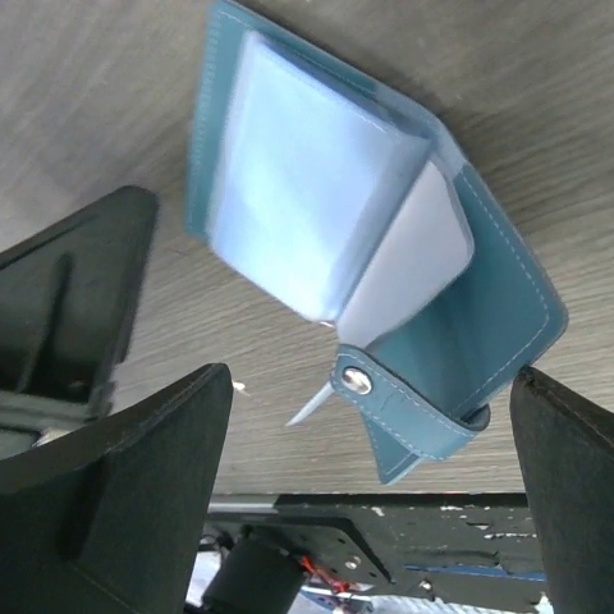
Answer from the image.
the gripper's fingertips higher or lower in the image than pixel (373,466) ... higher
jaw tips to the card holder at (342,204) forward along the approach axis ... 6.8 cm
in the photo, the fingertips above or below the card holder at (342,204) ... below
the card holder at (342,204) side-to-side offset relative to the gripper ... 0.9 cm left
